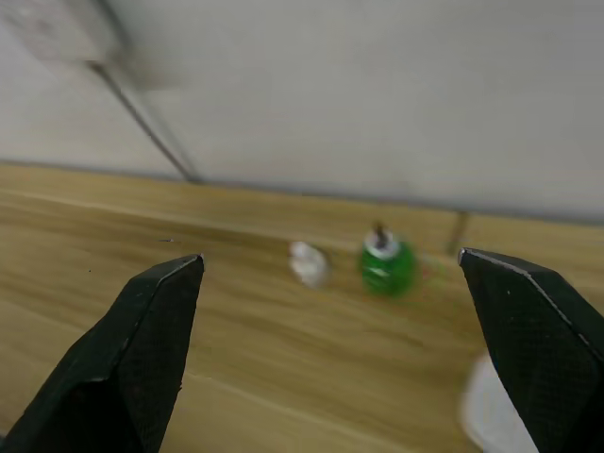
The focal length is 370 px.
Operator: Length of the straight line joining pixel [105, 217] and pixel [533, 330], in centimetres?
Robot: about 46.3 cm
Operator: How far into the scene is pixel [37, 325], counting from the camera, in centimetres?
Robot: about 37.5 cm
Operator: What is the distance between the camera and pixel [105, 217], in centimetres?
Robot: about 43.7 cm
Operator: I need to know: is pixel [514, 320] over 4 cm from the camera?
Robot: yes
